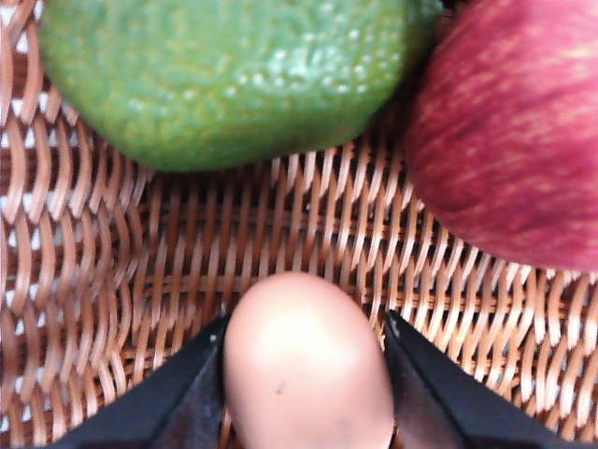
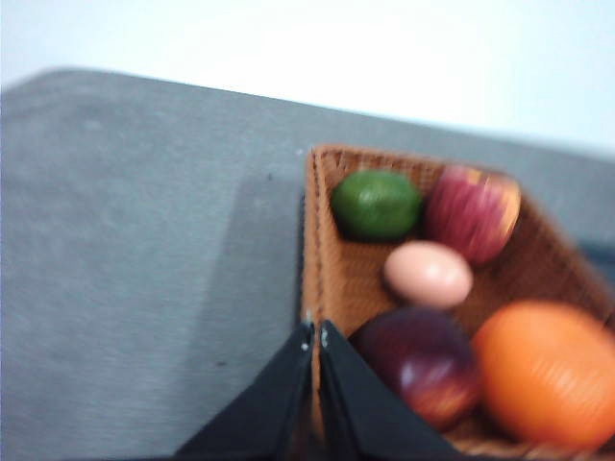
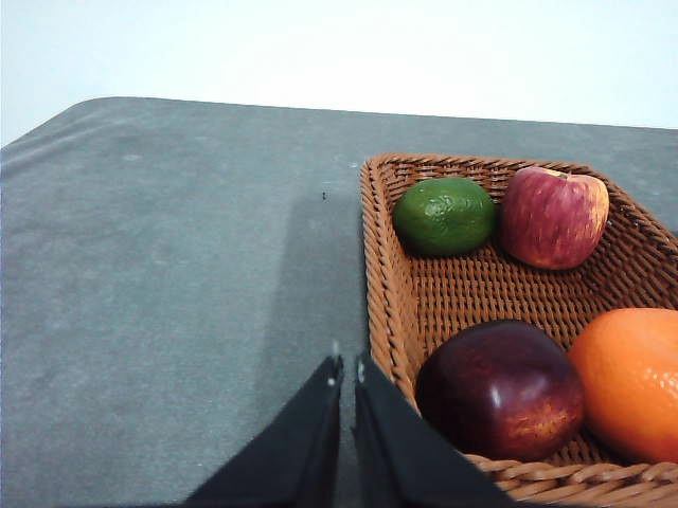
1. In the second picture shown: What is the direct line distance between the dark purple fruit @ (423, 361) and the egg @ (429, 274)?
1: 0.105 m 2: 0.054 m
1: 0.105 m
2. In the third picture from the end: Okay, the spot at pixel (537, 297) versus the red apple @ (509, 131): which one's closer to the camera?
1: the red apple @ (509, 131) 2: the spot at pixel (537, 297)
1: the red apple @ (509, 131)
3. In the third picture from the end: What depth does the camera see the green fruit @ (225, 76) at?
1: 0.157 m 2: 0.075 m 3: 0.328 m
2: 0.075 m
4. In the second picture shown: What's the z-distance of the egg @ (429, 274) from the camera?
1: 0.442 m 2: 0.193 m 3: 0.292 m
3: 0.292 m
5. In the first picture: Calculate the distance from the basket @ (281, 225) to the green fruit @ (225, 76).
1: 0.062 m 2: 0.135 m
1: 0.062 m
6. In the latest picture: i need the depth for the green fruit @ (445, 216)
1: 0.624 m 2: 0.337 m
2: 0.337 m
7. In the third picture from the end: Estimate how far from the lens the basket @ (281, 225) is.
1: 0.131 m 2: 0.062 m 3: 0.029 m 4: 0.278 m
1: 0.131 m
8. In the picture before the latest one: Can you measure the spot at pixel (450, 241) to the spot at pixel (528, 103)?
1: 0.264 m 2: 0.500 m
2: 0.500 m
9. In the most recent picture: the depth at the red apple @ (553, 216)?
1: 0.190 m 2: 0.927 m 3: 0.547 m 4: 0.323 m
4: 0.323 m
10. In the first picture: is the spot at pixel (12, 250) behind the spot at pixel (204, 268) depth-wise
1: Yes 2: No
2: No
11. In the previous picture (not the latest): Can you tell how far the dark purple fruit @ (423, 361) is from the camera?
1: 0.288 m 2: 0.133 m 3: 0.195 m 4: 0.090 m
3: 0.195 m
